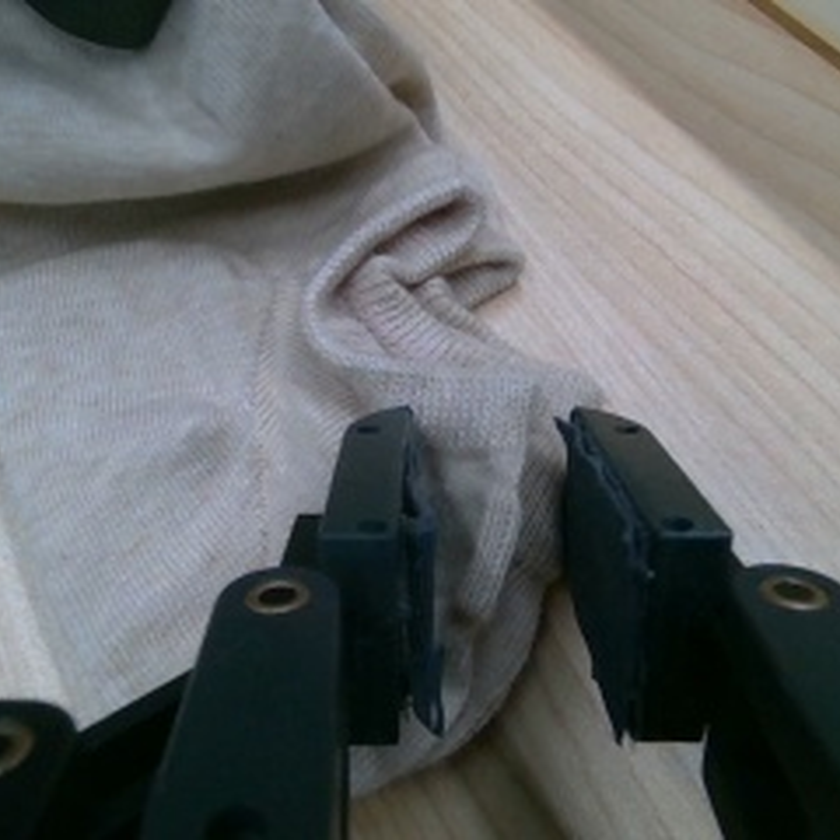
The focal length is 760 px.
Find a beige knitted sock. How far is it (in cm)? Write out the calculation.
Pixel: (201, 320)
Endpoints: (1, 452), (501, 242)
Span in the image = √((501 − 1)² + (452 − 242)²) = 542 px
True span ≈ 8.3 cm
Distance = focal length × true span / span in the image = 760 × 8.3 / 542 = 11.6 cm
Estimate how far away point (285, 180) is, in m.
0.132
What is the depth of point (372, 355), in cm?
10.5
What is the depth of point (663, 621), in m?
0.068
